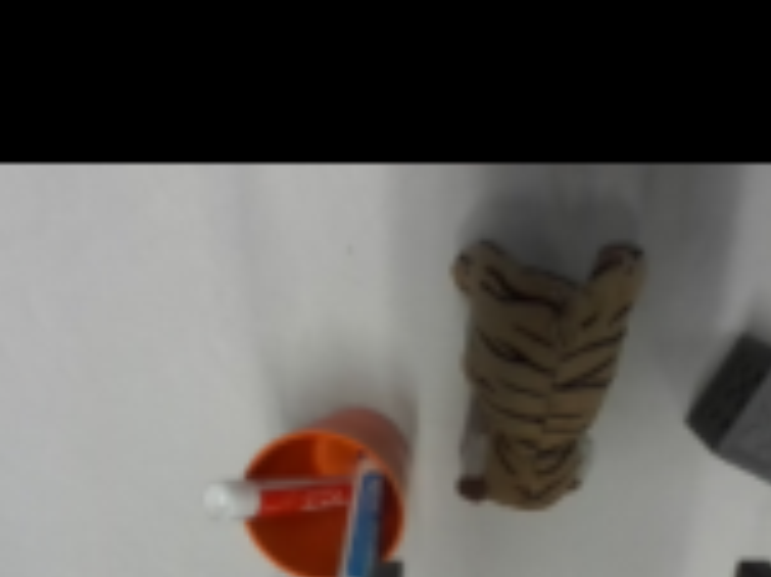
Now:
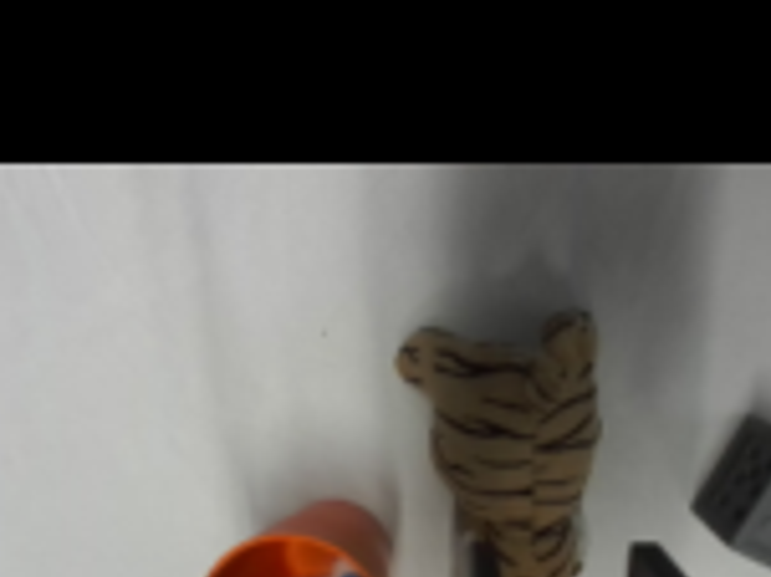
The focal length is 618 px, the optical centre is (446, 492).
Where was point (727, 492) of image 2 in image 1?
[718, 405]
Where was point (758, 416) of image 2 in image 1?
[752, 334]
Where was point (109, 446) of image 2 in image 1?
[155, 354]
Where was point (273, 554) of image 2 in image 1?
[306, 450]
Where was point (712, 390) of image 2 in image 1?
[711, 309]
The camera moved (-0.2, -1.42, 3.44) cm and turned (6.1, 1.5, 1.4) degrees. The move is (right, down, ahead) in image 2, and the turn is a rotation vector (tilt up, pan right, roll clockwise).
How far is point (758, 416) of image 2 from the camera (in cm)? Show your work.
In image 1: (752, 334)
Lens distortion: small
With the camera's turn undone = (752, 334) rotated by (-6.1, -1.5, -1.4) degrees = (723, 397)
Disparity in x = 723 - 758 = -35 px
Pixels from centre = 723 - 446 = 277 px
Depth = (focal length * move right - pixels from centre * move ahead) / disparity = (618 * (-0.2) - 277 * 3.44) / (-35) = (-123.6 - 952.88) / (-35) = -1076.48 / (-35) = 30.8 cm
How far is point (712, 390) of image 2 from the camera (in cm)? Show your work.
In image 1: (711, 309)
Lens distortion: small
With the camera's turn undone = (711, 309) rotated by (-6.1, -1.5, -1.4) degrees = (682, 374)
Disparity in x = 682 - 712 = -30 px
Pixels from centre = 682 - 446 = 236 px
Depth = (focal length * move right - pixels from centre * move ahead) / disparity = (618 * (-0.2) - 236 * 3.44) / (-30) = (-123.6 - 811.84) / (-30) = -935.44 / (-30) = 31.2 cm
